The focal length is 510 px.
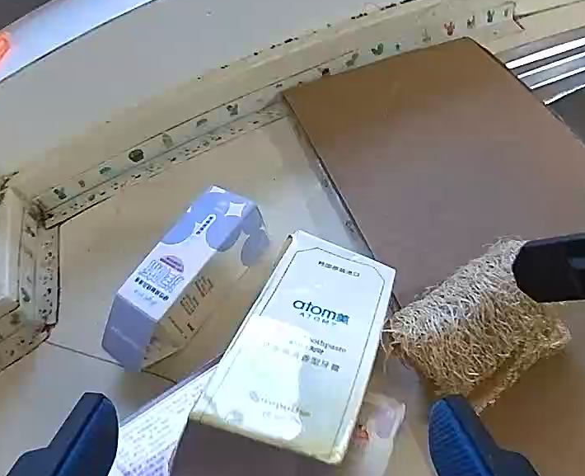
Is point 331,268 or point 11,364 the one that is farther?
point 11,364

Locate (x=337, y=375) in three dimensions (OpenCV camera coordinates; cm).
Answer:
(1.6, 4.7, 16.9)

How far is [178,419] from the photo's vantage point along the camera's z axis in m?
0.190

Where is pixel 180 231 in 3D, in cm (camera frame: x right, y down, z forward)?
(-6.2, -0.4, 27.5)

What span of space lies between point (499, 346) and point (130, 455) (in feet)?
0.497

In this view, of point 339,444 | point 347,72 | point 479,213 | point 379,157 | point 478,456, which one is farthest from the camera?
point 347,72

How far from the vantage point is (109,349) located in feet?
0.843

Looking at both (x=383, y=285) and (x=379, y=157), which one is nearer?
(x=383, y=285)

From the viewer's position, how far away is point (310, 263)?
0.729 ft

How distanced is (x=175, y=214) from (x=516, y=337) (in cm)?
22.7

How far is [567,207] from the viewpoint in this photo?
263mm

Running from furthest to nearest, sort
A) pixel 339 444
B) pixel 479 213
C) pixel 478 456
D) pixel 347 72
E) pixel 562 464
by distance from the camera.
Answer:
pixel 347 72 > pixel 479 213 > pixel 562 464 > pixel 339 444 > pixel 478 456

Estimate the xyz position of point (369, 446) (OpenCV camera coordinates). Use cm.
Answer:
(3.3, 8.6, 19.7)

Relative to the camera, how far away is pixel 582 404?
7.83 inches

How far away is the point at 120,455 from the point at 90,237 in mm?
201

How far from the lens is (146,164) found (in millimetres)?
366

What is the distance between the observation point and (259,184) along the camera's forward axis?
1.090ft

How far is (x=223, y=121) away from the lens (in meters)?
0.370

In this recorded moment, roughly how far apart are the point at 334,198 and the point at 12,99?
0.227 meters

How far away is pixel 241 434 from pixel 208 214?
154 millimetres

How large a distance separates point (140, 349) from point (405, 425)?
0.138 metres

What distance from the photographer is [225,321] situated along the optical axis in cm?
27.6
